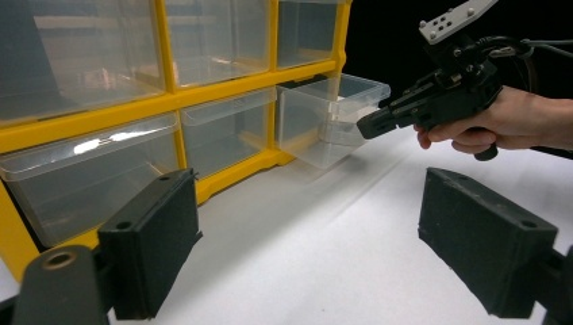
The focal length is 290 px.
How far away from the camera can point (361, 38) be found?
737mm

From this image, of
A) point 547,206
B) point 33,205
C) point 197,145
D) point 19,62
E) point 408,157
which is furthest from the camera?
point 408,157

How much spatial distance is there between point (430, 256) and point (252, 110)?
0.228 meters

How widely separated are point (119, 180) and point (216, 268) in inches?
4.18

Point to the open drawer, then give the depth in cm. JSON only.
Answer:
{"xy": [331, 118], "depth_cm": 29.9}

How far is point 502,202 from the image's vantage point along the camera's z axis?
0.076 metres

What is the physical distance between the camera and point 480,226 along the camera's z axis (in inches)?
3.03

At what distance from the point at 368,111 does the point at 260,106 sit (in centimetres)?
13.0

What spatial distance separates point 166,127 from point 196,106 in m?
0.034

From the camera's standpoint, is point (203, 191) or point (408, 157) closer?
point (203, 191)

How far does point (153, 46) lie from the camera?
220mm

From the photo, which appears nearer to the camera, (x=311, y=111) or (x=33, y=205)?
(x=33, y=205)

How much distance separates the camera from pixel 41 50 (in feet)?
0.571

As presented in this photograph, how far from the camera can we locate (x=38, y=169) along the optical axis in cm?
18.0

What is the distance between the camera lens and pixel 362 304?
0.717 feet

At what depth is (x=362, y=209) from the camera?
0.315 meters

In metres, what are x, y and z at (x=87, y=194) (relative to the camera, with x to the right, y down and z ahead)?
(-0.151, 0.024, 0.221)

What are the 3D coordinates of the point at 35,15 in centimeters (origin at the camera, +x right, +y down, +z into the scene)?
(-14.4, -8.4, 16.7)
